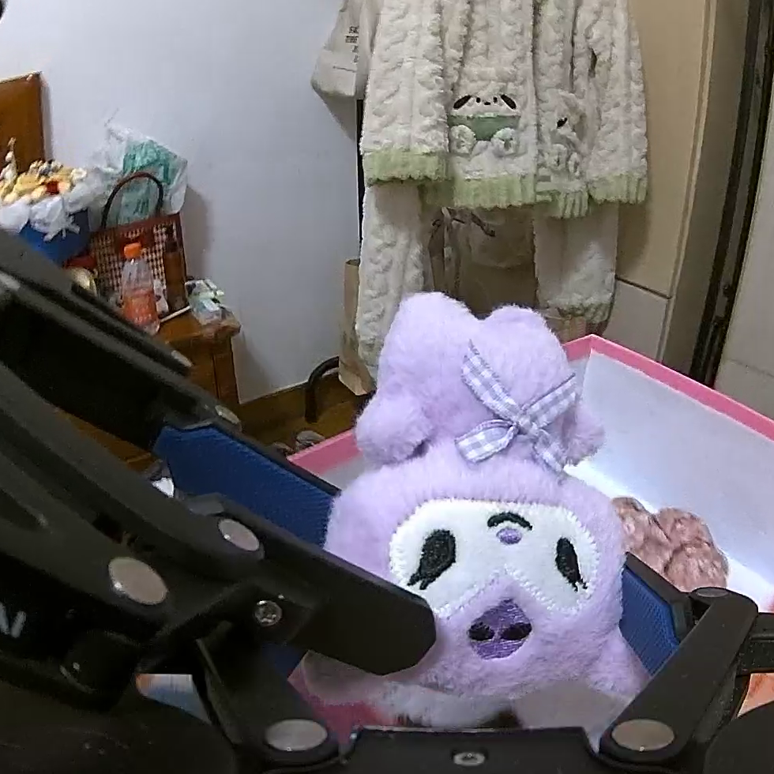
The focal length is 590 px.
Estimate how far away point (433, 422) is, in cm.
13.2
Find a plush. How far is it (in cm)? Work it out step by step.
Position in the image: (494, 486)
Endpoints: (340, 494), (622, 543)
Apparent span = sqrt((622 - 340)^2 + (543 - 494)^2) = 286 px
Real span: about 6.6 cm
Depth = focal length * real span / apparent span = 590 * 6.6 / 286 = 13.6 cm
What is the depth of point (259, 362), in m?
1.53
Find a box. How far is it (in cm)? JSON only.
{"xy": [715, 397], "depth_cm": 35.4}
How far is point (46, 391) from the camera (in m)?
0.11
